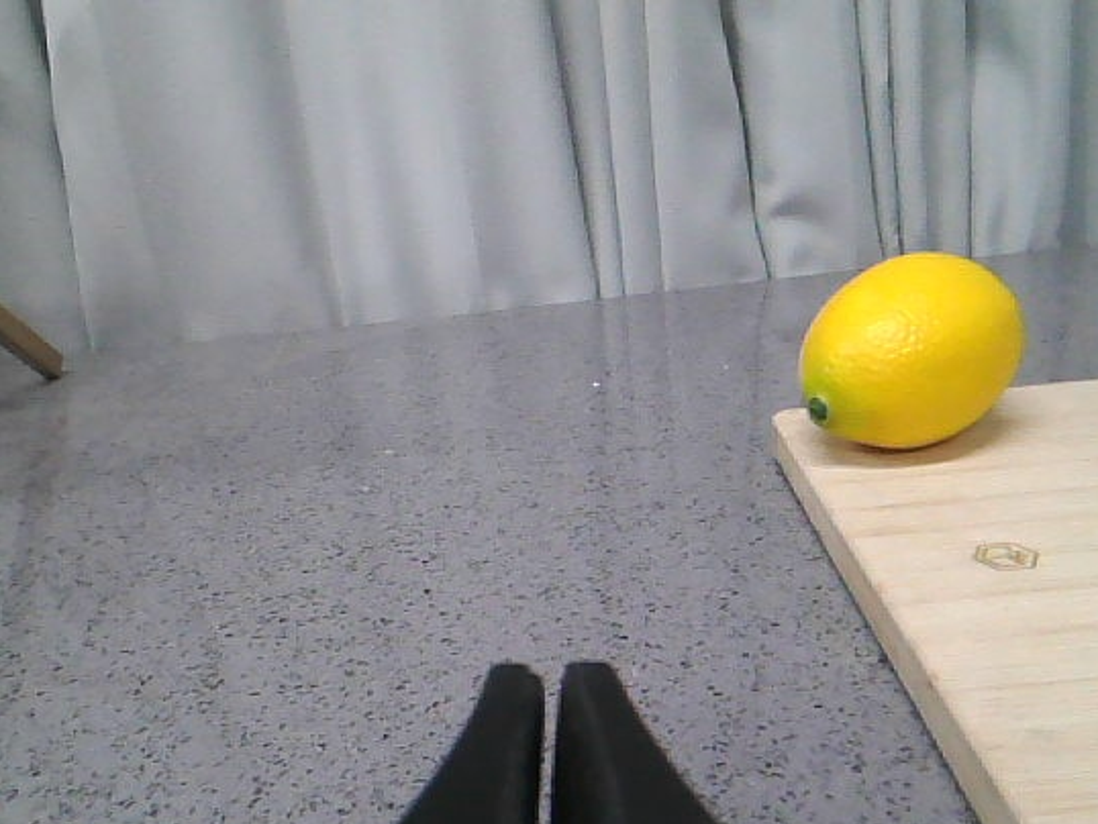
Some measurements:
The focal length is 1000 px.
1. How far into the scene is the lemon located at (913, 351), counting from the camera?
About 338 millimetres
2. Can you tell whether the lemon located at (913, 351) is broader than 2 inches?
Yep
